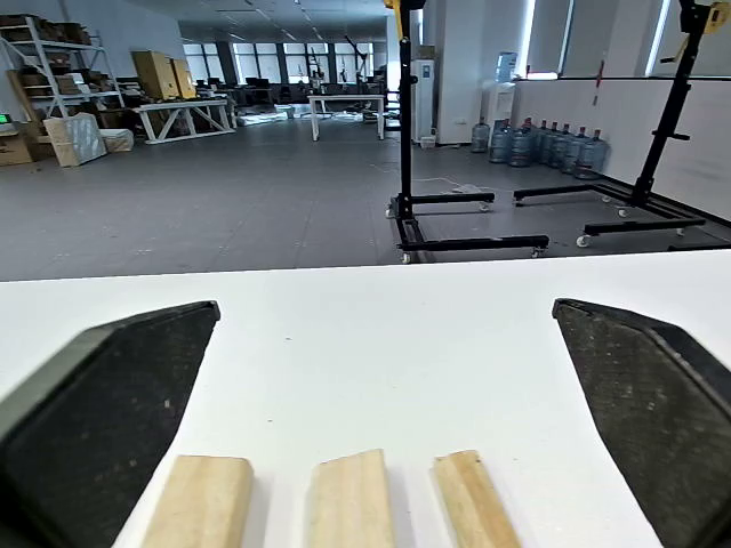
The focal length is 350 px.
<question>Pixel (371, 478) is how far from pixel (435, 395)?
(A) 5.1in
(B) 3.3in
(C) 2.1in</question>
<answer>B</answer>
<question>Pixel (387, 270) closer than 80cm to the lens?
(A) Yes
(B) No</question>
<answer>A</answer>
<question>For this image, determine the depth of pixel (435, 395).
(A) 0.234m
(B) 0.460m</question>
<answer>A</answer>
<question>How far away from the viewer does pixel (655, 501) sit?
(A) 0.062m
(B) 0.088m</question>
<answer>A</answer>
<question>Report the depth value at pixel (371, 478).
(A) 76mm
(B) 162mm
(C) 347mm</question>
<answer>B</answer>
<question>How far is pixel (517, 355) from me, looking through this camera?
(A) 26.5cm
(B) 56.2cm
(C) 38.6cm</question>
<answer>A</answer>
